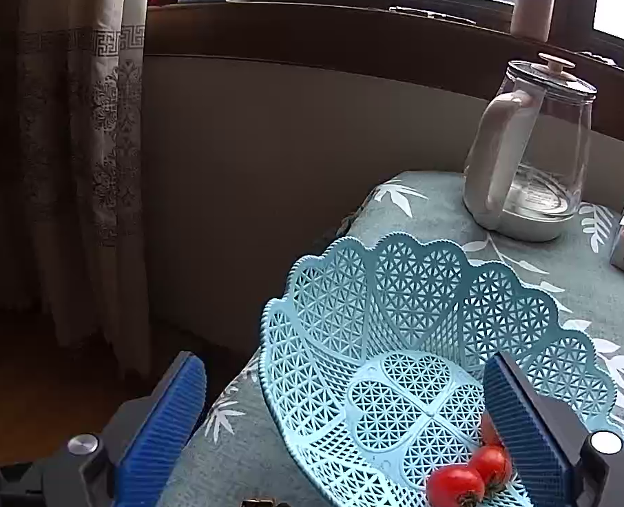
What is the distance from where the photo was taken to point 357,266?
0.271m

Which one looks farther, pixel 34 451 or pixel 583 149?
pixel 34 451

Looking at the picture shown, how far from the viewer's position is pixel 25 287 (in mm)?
1155

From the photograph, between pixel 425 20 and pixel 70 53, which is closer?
pixel 425 20

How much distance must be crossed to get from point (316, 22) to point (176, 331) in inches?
35.17

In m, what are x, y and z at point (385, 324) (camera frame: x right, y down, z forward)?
(0.049, 0.048, 0.279)

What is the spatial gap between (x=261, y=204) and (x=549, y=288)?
61.2 centimetres

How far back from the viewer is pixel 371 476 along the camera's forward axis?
0.196 meters

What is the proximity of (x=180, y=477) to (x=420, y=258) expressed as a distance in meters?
0.208

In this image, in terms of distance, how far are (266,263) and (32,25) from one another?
763 millimetres

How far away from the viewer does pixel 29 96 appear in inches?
29.20

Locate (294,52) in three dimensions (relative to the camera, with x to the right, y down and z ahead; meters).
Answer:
(-0.035, -0.354, 0.688)

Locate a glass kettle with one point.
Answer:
(535,154)

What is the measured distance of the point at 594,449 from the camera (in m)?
0.065

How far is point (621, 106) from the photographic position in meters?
0.511

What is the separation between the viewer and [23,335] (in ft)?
3.689

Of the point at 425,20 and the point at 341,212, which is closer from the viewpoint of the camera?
the point at 425,20

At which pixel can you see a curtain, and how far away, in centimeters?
(70, 140), 83.5 centimeters

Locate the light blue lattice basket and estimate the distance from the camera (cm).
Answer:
(332, 292), 26.0 cm

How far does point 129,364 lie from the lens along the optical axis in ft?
3.390
